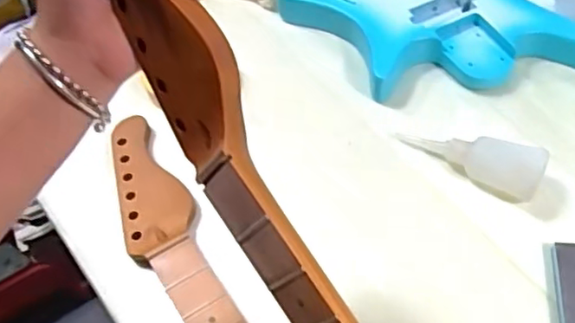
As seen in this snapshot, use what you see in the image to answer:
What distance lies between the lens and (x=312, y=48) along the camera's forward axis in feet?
2.522

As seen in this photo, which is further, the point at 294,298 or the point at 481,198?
the point at 481,198

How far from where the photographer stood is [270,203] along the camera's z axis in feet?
1.065

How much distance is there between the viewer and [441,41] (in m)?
0.685

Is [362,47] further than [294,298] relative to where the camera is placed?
Yes

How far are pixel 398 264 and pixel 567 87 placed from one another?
31.7 cm

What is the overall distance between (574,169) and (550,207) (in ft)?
0.221

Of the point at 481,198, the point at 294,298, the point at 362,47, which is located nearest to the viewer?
the point at 294,298

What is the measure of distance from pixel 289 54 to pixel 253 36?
56 mm

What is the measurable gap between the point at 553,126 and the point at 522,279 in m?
0.209

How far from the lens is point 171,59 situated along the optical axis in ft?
1.141

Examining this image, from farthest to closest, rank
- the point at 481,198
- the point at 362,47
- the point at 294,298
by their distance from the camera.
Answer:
the point at 362,47 → the point at 481,198 → the point at 294,298

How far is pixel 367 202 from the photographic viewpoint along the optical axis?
61.7cm

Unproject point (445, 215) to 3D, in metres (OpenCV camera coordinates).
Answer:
(0.167, 0.056, 0.580)

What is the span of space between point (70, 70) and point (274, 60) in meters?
0.437

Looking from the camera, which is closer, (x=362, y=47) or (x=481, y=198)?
(x=481, y=198)

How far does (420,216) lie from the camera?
58.7cm

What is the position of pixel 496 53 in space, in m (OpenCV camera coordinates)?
(0.255, -0.132, 0.676)

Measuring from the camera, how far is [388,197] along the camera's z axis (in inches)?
24.17

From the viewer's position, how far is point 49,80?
1.220 ft

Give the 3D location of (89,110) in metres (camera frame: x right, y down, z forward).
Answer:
(-0.113, -0.028, 0.384)

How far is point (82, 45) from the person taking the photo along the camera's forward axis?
1.202 feet

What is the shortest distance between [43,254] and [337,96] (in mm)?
537
